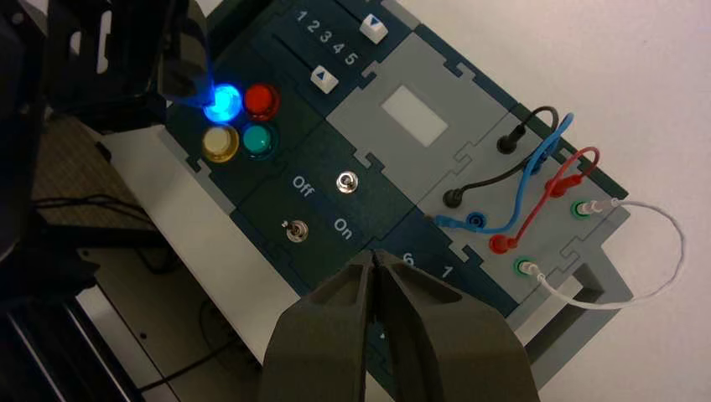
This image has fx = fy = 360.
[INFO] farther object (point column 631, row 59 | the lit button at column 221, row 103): Point column 631, row 59
